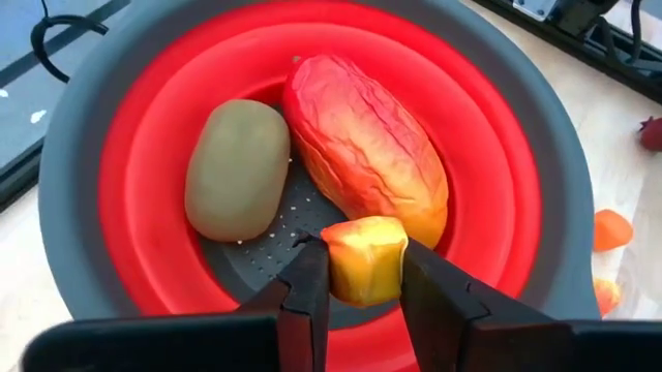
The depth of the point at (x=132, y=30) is 134mm.
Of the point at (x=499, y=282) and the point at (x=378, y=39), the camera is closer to the point at (x=499, y=282).
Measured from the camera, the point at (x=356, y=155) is 153mm away.
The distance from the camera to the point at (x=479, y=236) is 158mm.
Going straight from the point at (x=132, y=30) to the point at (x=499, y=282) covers 180mm.
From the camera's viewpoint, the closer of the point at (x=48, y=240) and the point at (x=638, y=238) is the point at (x=48, y=240).
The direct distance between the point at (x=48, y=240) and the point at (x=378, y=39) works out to 169mm.
